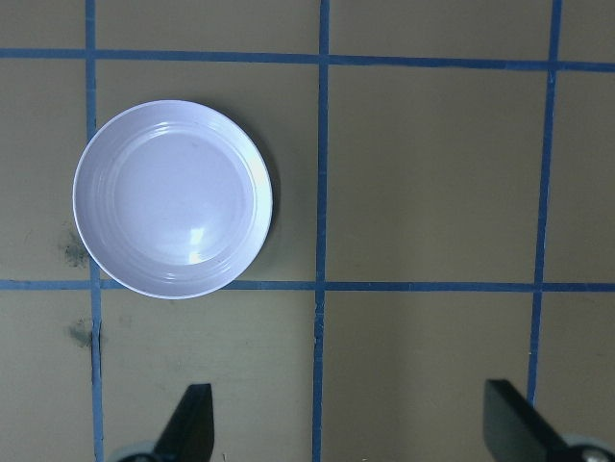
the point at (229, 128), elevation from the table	0.7 inches
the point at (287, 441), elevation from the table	0.0 inches
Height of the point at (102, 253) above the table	0.8 inches
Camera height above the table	18.8 inches
